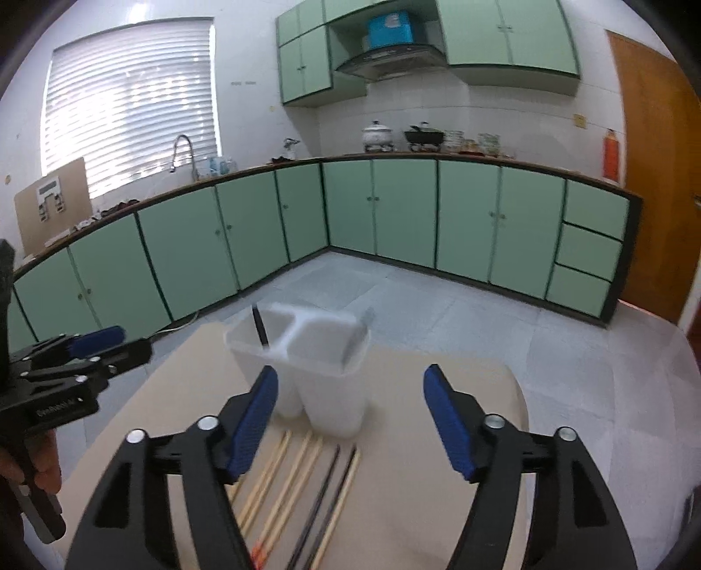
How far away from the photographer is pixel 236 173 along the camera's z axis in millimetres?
1402

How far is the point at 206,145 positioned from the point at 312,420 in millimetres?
2169

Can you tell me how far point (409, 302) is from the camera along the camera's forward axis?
1478 millimetres

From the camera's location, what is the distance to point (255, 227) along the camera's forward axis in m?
1.618

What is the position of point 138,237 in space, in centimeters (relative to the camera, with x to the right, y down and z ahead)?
(-112.0, -32.1, 107.0)

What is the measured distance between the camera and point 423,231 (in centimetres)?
162.8

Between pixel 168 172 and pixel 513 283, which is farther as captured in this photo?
pixel 168 172

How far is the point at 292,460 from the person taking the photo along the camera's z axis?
0.847 ft

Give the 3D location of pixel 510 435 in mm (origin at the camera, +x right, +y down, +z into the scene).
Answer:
(51, 44, 67)

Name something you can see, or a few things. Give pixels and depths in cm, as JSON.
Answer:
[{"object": "chopsticks", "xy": [293, 498], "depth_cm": 21.4}]

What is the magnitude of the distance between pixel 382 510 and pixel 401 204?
1675mm

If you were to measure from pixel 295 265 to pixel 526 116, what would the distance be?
206.9cm

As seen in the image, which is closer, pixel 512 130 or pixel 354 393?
pixel 354 393

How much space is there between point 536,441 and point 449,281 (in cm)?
168.8

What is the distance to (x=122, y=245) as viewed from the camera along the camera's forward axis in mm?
1009

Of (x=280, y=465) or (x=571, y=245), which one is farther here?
(x=571, y=245)

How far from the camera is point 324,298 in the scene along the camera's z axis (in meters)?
1.584

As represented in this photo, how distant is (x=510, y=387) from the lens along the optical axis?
0.314m
